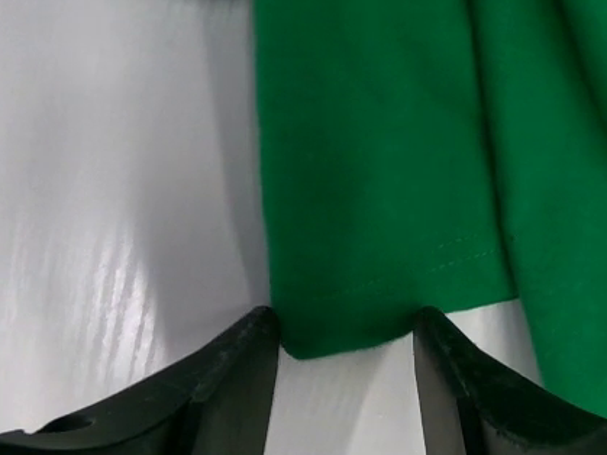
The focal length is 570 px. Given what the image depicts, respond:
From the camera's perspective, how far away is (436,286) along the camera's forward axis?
14.9cm

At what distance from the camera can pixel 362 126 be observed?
0.430 feet

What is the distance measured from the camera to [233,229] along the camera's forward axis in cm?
14.2

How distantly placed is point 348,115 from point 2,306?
0.306ft

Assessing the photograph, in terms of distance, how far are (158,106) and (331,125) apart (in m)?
0.039

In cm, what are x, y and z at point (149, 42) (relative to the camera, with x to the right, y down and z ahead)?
(-3.3, -4.0, 12.7)

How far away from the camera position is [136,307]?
5.72 inches

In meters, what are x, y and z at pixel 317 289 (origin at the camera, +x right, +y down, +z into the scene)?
(0.004, 0.016, 0.143)

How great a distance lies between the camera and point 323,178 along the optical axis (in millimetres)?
134

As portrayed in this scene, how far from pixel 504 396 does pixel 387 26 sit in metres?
0.083

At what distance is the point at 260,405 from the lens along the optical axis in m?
0.131

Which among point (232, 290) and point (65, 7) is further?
point (232, 290)

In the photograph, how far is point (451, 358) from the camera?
0.327 ft

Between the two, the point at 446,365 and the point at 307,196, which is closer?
the point at 446,365

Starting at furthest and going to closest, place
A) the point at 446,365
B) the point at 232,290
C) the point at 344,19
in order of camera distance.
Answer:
the point at 232,290, the point at 344,19, the point at 446,365

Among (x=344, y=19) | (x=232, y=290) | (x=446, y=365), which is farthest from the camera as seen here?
(x=232, y=290)

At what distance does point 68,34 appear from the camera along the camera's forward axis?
0.125 m

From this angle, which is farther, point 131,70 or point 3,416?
point 3,416

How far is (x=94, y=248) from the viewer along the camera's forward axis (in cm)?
14.0

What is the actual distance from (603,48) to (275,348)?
0.107 meters

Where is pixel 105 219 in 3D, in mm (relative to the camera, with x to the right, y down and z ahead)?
(-46, -2, 138)

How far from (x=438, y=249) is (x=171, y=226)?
67 millimetres
